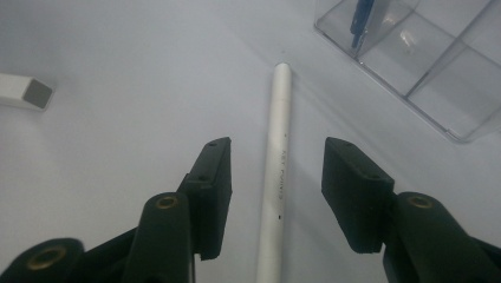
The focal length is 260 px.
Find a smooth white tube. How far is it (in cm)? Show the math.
Pixel: (275, 169)
Endpoints: (265, 172), (285, 173)
Apparent span = sqrt((285 - 265)^2 + (173 - 172)^2) = 20 px
Real span ≈ 1.2 cm
Depth = focal length * real span / apparent span = 260 * 1.2 / 20 = 15.6 cm
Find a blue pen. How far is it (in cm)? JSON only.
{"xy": [360, 22], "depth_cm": 14.8}
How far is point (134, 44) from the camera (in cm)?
20.5
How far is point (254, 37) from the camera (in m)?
0.193
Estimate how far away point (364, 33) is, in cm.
15.1
